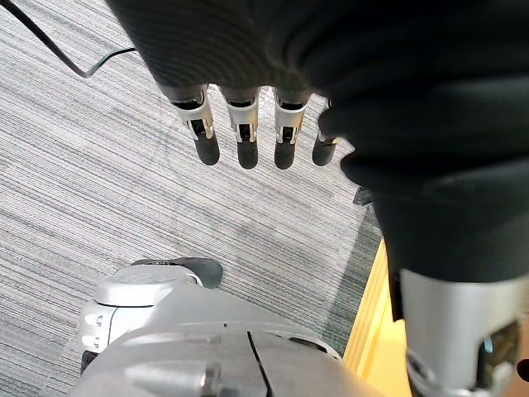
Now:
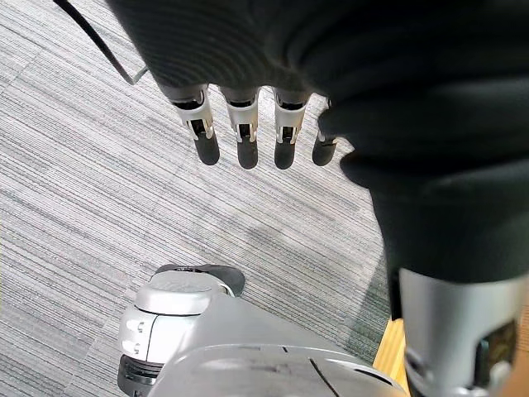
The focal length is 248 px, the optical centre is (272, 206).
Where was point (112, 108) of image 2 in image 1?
[74, 100]
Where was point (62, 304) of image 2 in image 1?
[31, 306]
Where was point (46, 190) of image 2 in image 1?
[7, 189]
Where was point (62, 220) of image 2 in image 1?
[26, 219]
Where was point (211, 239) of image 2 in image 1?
[186, 232]
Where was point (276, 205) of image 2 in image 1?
[251, 194]
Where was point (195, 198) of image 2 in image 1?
[167, 191]
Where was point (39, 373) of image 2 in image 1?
[11, 377]
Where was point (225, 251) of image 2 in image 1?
[201, 243]
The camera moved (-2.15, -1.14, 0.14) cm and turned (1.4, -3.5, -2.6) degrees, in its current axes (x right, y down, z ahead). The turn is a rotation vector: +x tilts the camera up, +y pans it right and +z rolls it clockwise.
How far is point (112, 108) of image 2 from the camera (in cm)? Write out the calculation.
Match in image 1: (74, 100)
Lens distortion: small
Corrected for the turn = (74, 100) rotated by (-1.4, 3.5, 2.6) degrees = (104, 104)
Parallax in x = 104 - 112 = -8 px, too small to triangulate
Depth by eye ≈ 56.4 cm
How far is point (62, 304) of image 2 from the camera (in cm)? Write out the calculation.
Match in image 1: (31, 306)
Lens distortion: small
Corrected for the turn = (31, 306) rotated by (-1.4, 3.5, 2.6) degrees = (53, 297)
Parallax in x = 53 - 62 = -9 px, too small to triangulate
Depth by eye ≈ 47.1 cm
